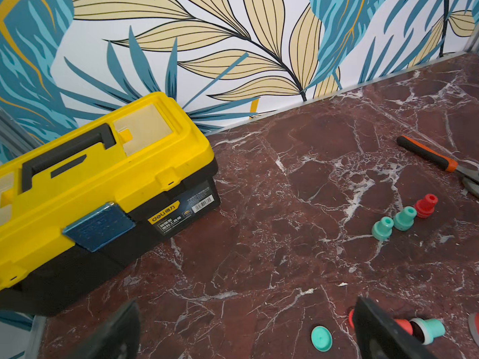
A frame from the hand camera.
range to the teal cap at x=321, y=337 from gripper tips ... 0.275 metres
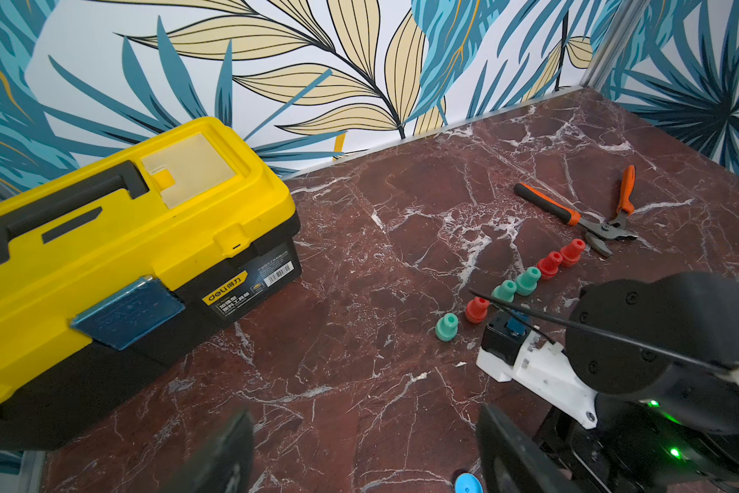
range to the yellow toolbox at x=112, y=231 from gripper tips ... 0.283 metres
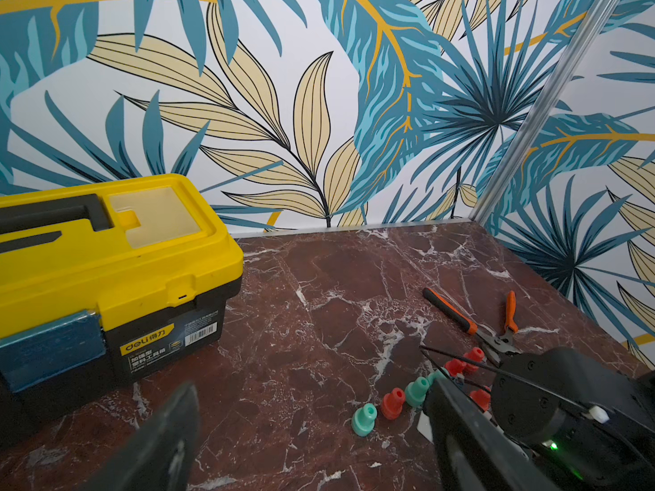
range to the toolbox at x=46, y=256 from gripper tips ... 0.285 metres
